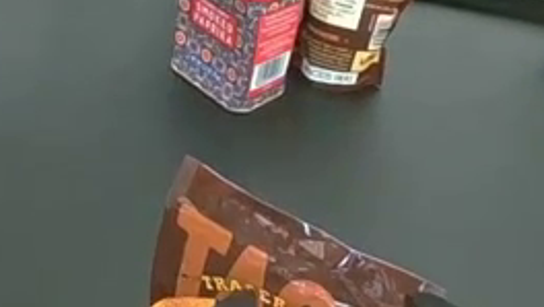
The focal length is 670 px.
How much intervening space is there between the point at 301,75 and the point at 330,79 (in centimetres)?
2.2

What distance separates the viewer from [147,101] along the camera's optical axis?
15.49 inches

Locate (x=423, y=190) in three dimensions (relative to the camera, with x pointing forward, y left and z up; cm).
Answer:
(37.6, -8.5, -2.1)

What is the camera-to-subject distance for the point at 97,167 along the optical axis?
1.135 ft

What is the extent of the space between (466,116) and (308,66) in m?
0.11

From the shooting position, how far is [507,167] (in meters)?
0.40

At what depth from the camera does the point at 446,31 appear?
517 mm

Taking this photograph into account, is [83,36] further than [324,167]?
Yes

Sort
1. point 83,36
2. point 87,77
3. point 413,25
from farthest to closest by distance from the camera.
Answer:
1. point 413,25
2. point 83,36
3. point 87,77

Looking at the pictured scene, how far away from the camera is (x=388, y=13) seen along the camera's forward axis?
400mm

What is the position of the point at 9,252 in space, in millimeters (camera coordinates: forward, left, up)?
(298, 119, -45)

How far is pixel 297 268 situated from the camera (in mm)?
174

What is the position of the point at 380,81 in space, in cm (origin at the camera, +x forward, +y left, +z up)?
(43.7, -7.0, 4.6)

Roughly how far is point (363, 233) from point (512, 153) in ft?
0.43

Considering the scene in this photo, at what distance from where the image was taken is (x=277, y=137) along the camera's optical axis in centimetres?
38.9

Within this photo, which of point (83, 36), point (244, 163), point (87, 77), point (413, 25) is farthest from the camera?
point (413, 25)

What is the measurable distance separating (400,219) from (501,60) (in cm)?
20.4

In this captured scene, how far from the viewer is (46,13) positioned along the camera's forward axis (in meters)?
0.45

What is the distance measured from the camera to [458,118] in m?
0.43

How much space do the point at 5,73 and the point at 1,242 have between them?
5.10 inches

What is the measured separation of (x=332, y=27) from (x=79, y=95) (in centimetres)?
15.5

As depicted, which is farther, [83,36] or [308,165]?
[83,36]

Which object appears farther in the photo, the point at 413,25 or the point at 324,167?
the point at 413,25
